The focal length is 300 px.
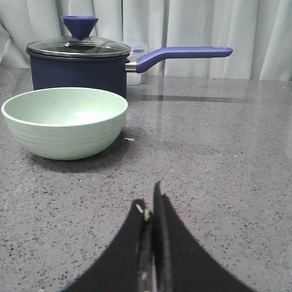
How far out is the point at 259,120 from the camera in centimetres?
45.4

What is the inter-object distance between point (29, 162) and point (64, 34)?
1.619 feet

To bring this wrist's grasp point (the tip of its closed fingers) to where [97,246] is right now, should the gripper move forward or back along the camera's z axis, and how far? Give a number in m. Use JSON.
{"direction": "forward", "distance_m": 0.097}

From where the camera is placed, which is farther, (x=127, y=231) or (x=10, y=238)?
(x=10, y=238)

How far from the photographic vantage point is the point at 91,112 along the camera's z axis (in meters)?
0.393

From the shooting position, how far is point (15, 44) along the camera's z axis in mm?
737

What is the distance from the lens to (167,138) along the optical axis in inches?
15.24

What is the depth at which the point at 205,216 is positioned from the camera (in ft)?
0.806

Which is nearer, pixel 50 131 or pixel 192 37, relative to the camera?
pixel 50 131

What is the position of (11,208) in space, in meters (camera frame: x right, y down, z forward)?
(-0.111, 0.052, 0.252)

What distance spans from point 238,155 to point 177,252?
28.9 centimetres

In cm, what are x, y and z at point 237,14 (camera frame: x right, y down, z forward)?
(20.1, -29.1, 65.4)

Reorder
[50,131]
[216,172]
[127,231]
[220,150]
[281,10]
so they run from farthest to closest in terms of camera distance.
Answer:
1. [281,10]
2. [220,150]
3. [216,172]
4. [50,131]
5. [127,231]

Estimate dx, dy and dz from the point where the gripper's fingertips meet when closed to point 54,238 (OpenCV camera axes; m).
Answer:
(-0.069, 0.038, 0.103)

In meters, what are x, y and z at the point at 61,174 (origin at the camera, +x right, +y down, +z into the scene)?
(-0.085, 0.028, 0.302)

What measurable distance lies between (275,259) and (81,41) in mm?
403

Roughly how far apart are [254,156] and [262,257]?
15.8cm

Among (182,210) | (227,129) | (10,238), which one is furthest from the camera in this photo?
(227,129)

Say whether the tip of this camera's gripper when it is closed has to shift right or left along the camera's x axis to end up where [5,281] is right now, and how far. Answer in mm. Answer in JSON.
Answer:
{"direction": "left", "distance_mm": 89}

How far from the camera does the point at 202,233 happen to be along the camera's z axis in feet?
0.747

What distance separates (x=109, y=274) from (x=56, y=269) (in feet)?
0.479

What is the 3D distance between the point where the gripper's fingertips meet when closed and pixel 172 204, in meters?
0.146

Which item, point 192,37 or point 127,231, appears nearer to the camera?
point 127,231

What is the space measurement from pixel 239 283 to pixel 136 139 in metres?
0.321

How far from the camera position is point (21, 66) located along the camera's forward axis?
2.510ft

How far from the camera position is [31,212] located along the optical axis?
9.71 inches

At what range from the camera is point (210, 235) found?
0.227 metres
